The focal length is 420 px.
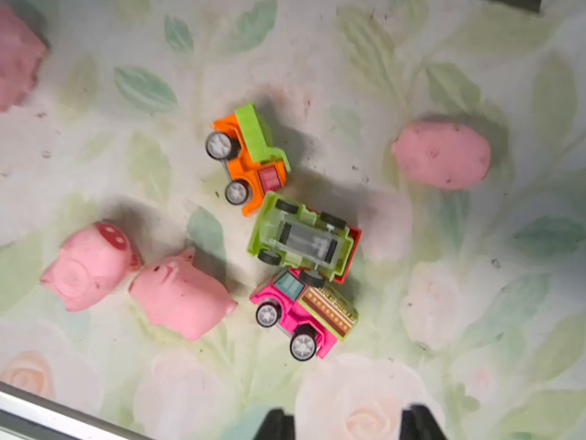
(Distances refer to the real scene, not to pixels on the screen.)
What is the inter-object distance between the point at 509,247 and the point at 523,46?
0.345 ft

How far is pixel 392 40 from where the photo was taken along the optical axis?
0.225 m

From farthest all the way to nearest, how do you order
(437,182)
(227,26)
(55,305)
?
(55,305) → (227,26) → (437,182)

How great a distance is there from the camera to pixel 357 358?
0.795 feet

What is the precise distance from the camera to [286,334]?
9.06 inches

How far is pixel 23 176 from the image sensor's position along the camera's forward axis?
24.8 centimetres

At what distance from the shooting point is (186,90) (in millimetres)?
237

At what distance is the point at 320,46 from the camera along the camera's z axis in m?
0.229

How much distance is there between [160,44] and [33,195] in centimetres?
10.4

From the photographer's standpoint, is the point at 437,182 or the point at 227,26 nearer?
the point at 437,182

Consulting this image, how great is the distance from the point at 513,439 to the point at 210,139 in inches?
8.86

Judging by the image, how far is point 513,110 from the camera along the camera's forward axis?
223mm

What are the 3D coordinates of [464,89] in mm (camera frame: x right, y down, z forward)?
(96, -68, 224)

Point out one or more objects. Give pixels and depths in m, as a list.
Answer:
- shelf-side pig [443, 153]: 0.202 m

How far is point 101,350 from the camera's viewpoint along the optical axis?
25.4 cm

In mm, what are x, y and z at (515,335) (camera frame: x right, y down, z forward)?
(126, 60, 234)

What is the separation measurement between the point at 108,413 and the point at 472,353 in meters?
0.205

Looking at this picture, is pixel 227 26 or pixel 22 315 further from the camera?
pixel 22 315
